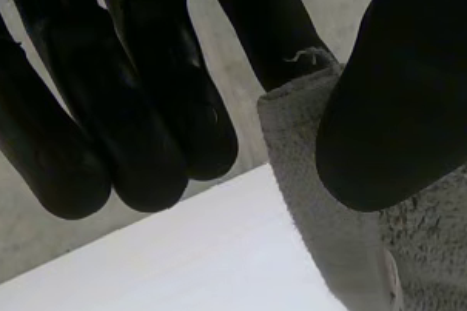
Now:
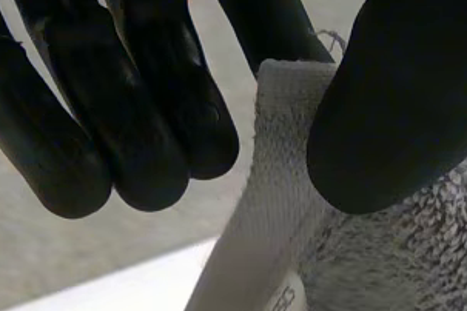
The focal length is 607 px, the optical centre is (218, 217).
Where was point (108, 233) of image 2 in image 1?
[40, 224]
